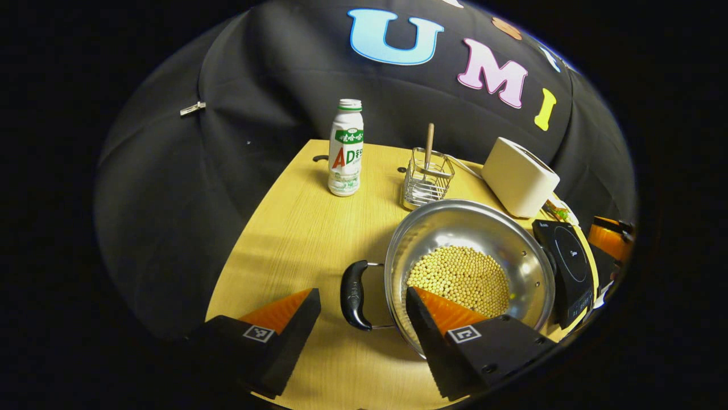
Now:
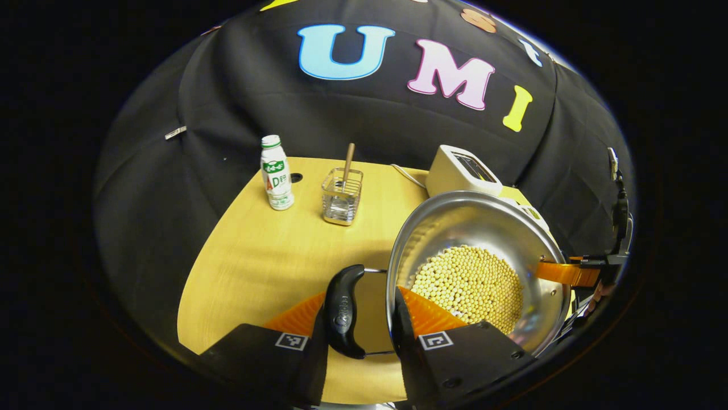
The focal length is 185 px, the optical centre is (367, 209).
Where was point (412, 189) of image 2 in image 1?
[472, 180]
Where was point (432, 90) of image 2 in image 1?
[479, 85]
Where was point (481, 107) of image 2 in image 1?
[518, 105]
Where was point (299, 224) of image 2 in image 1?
[376, 213]
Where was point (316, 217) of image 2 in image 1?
[391, 204]
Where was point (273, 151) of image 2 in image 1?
[355, 116]
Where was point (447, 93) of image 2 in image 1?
[491, 90]
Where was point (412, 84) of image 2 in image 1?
[461, 77]
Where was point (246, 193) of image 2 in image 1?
[289, 177]
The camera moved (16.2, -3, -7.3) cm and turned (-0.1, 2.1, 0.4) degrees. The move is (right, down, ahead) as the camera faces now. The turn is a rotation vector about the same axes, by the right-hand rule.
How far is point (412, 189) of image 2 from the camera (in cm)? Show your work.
Match in image 1: (472, 180)
Lens distortion: too large to triangulate
Estimated depth ≈ 59.9 cm
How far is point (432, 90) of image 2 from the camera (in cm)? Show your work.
Match in image 1: (479, 85)
Lens distortion: too large to triangulate
Estimated depth ≈ 53.7 cm
